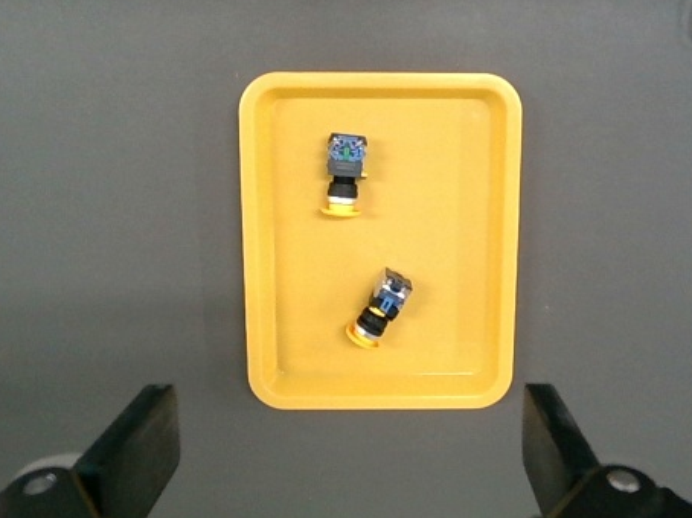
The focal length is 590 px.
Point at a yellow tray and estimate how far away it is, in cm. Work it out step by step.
Pixel: (439, 191)
Opposite edges: (380, 73), (380, 407)
Size in pixels = 407 − 73 = 334 px
Actual size ≈ 33.0 cm
Distance from the camera = focal length × actual size / size in pixels = 590 × 33.0 / 334 = 58.3 cm
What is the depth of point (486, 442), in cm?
63.2
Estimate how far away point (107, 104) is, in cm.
57.8
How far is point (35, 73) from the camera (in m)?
0.573
